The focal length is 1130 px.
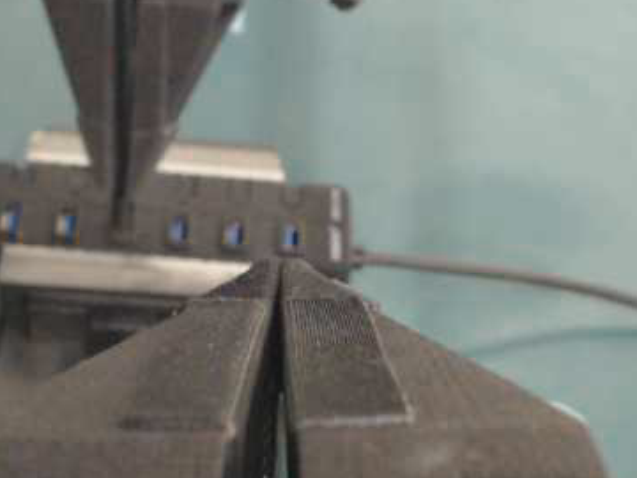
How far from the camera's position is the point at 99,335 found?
0.403 metres

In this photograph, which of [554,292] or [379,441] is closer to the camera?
[379,441]

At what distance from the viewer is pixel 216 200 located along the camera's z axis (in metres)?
0.421

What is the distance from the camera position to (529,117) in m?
0.562

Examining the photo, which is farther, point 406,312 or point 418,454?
point 406,312

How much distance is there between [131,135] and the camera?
1.169 feet

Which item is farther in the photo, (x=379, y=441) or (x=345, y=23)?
(x=345, y=23)

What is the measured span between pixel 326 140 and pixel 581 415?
17.8cm

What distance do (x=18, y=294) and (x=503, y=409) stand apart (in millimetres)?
323

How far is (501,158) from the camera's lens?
53.9cm

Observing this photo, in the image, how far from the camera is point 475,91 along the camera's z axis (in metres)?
0.571

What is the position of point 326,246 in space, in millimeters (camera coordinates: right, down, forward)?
(3, 3, 415)

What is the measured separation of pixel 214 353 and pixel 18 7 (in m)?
0.503

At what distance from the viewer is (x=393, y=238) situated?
1.621ft

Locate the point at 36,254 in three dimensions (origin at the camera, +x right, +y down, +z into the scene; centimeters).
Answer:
(-9.9, 0.5, 39.4)

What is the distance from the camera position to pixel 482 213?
512 millimetres

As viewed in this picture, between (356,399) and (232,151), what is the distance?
36.4 cm

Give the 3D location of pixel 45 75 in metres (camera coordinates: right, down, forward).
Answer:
(-0.131, -0.079, 0.541)

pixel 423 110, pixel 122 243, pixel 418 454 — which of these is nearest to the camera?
pixel 418 454

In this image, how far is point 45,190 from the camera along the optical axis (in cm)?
41.5

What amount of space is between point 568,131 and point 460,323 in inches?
5.70

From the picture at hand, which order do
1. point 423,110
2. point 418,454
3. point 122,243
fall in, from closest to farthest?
point 418,454 → point 122,243 → point 423,110
